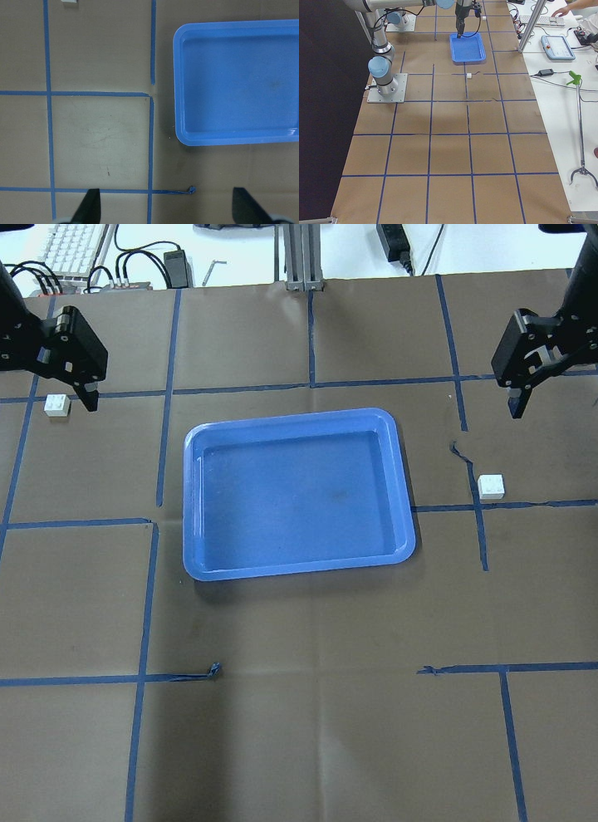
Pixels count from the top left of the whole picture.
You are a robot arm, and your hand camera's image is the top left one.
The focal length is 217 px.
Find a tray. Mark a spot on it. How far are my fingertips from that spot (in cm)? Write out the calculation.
Where the fingertips would meet: pixel (167, 190), depth ~ 16.0 cm
Tray: pixel (238, 84), depth ~ 50.1 cm
Ahead = object depth - fingertip depth = 50.1 - 16.0 = 34.1 cm
Right of the fingertips ~ 19.0 cm
Down from the fingertips ~ -12.4 cm
Total distance = sqrt(ahead**2 + right**2 + down**2) = sqrt(34.1**2 + 19.0**2 + (-12.4)**2) = 41.0 cm
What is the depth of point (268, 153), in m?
0.52
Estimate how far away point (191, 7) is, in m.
0.48
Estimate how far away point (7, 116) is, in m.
0.52
